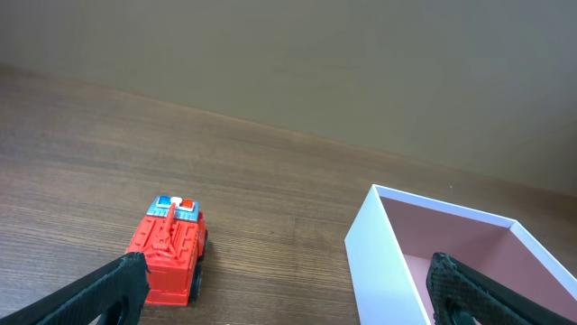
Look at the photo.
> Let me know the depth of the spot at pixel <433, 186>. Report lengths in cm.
58.7 cm
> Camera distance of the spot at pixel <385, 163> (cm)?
61.4 cm
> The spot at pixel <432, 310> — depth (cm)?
31.6 cm
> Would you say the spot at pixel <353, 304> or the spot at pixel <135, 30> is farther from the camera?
The spot at pixel <135, 30>
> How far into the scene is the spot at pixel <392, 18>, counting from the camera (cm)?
52.8 cm
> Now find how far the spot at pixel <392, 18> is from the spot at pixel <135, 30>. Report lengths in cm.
46.4 cm
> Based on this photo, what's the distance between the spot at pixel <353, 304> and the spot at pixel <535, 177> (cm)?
71.1 cm
